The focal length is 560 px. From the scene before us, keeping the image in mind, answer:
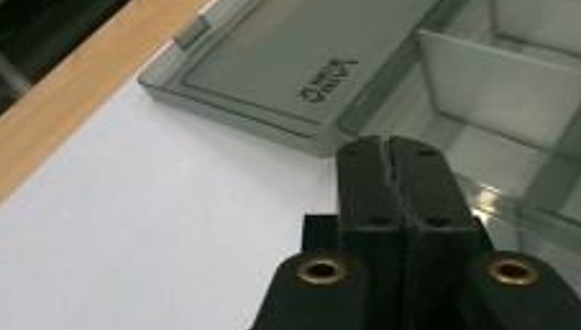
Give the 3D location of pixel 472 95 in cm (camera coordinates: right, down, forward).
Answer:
(6.6, -2.5, 19.8)

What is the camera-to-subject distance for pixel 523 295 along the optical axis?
68 mm

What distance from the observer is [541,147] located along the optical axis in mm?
192

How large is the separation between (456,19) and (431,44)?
2.7cm

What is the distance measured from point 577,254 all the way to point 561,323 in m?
0.089

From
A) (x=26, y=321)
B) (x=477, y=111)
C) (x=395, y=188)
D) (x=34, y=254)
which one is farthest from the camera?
(x=34, y=254)

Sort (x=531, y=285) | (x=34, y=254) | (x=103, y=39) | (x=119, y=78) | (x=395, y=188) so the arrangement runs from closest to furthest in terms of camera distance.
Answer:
(x=531, y=285)
(x=395, y=188)
(x=34, y=254)
(x=119, y=78)
(x=103, y=39)

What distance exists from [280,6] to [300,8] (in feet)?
0.041

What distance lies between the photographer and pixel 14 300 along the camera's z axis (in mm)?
241

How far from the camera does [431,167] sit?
0.335 feet

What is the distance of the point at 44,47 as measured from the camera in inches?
70.65

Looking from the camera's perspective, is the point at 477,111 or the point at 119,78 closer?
the point at 477,111

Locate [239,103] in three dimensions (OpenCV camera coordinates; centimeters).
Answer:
(-2.2, -2.7, 25.3)

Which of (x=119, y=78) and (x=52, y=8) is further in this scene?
(x=52, y=8)

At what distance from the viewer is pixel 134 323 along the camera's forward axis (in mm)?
213

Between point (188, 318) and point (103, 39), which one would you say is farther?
point (103, 39)

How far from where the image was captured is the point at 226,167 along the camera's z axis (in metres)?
0.247

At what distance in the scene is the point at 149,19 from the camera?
1.265ft

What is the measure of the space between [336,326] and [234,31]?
247mm

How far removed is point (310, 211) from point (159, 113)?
10.9 centimetres

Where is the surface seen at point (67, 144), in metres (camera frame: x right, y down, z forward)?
(-0.111, -0.010, 0.295)

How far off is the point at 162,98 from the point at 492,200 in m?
0.186

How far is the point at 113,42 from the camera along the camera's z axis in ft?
1.254
